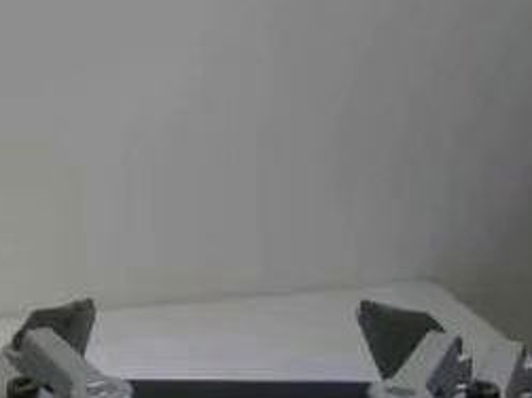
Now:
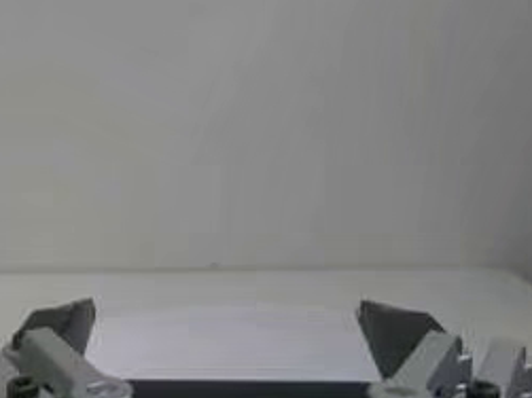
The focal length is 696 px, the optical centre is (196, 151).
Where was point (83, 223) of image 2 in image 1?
[31, 266]
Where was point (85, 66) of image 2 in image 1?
[22, 118]
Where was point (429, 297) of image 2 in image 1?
hidden
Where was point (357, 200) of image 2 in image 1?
[288, 227]
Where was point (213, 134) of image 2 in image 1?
[147, 174]
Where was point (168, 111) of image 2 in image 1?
[103, 155]
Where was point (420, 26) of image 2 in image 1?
[334, 60]
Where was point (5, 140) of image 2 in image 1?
out of view
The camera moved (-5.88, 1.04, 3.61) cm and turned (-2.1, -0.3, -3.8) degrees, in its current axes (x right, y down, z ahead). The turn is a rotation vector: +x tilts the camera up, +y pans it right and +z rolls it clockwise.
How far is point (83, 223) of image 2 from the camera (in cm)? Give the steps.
In image 1: (31, 266)
Lens distortion: small
Without the rotation = (31, 266) rotated by (2.1, 0.3, 3.8) degrees = (29, 229)
Shift in x = 29 - 83 = -54 px
Pixels from centre = 29 - 196 = -167 px
Depth = (focal length · move right - pixels from centre · move ahead) / shift = (696 · (-5.88) - (-167) · 3.61) / (-54) = (-4092.48 - (-602.87)) / (-54) = -3489.61 / (-54) = 64.6 cm
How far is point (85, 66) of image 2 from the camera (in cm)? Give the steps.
In image 1: (22, 118)
Lens distortion: small
Without the rotation = (22, 118) rotated by (2.1, 0.3, 3.8) degrees = (29, 81)
Shift in x = 29 - 85 = -56 px
Pixels from centre = 29 - 196 = -167 px
Depth = (focal length · move right - pixels from centre · move ahead) / shift = (696 · (-5.88) - (-167) · 3.61) / (-56) = (-4092.48 - (-602.87)) / (-56) = -3489.61 / (-56) = 62.3 cm
